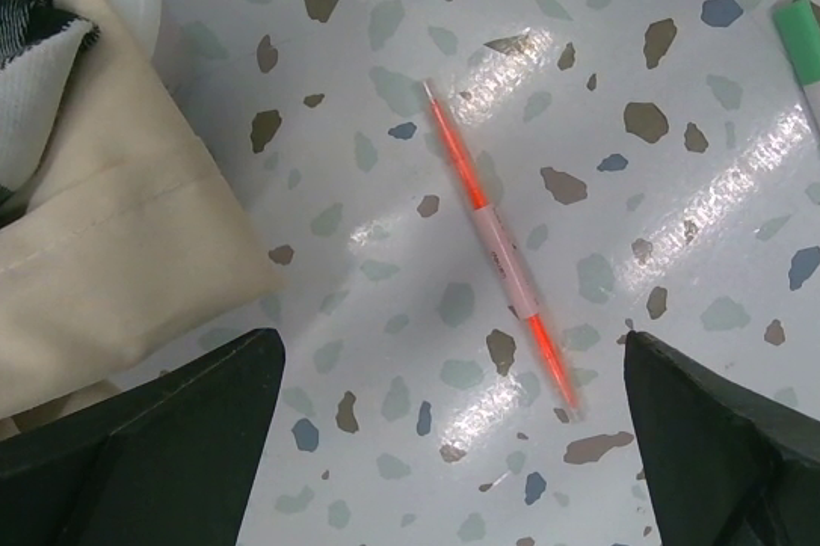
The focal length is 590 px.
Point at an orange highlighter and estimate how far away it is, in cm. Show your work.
Position in the image: (493, 231)
Edge pixels: (423, 83), (575, 408)
Size in the image = √((575 - 423)² + (408 - 83)²) = 359 px
True size ≈ 15.0 cm
Distance = focal length × true size / size in the image = 590 × 15.0 / 359 = 24.7 cm
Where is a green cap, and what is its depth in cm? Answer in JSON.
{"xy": [795, 20], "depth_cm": 21.8}
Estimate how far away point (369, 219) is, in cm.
24.4
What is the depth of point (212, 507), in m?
0.108
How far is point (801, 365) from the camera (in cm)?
24.7
